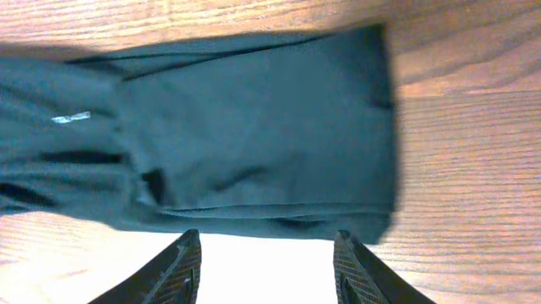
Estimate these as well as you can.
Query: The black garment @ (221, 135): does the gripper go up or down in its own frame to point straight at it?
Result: Move down.
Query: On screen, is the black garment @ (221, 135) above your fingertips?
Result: Yes.
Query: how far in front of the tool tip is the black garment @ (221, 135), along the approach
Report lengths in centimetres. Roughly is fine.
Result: Close to 16 cm.
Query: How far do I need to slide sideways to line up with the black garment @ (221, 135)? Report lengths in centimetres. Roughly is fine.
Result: Maybe 4 cm to the left.
